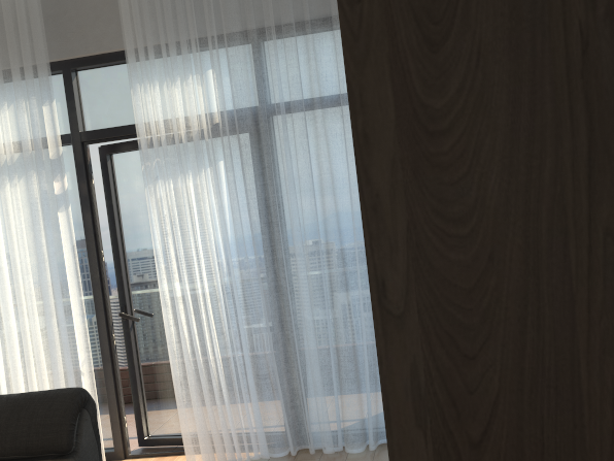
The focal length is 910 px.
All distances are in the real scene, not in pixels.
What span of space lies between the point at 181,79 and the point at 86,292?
149 cm

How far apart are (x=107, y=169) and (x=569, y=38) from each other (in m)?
5.26

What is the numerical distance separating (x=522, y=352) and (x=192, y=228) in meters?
4.51

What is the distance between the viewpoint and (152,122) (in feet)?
17.2

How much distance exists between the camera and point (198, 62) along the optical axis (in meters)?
5.20

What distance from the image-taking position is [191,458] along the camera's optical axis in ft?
16.1

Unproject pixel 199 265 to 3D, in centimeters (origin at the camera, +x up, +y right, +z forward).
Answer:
(-20, -61, 518)

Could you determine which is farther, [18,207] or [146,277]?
[146,277]

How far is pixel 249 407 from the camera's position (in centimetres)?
526

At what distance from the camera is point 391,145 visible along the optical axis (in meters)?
0.78

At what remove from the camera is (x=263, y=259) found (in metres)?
5.22

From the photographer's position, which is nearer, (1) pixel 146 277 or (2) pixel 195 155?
(2) pixel 195 155

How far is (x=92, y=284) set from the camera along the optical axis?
5623 millimetres

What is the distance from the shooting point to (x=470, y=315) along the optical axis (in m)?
0.78

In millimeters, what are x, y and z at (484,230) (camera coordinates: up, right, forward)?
(0, 149, 774)

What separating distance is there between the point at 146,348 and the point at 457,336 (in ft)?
17.2

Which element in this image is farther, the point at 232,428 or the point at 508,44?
the point at 232,428

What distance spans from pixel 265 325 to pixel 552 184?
4.62 m

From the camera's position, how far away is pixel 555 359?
0.77 m

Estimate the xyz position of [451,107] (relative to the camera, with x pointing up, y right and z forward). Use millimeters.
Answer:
(102, 120, 775)

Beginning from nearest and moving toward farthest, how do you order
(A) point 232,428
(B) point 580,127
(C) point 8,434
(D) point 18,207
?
1. (B) point 580,127
2. (C) point 8,434
3. (A) point 232,428
4. (D) point 18,207

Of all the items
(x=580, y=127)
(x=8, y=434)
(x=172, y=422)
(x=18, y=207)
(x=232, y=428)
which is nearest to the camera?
(x=580, y=127)

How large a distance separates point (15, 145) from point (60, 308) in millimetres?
1019
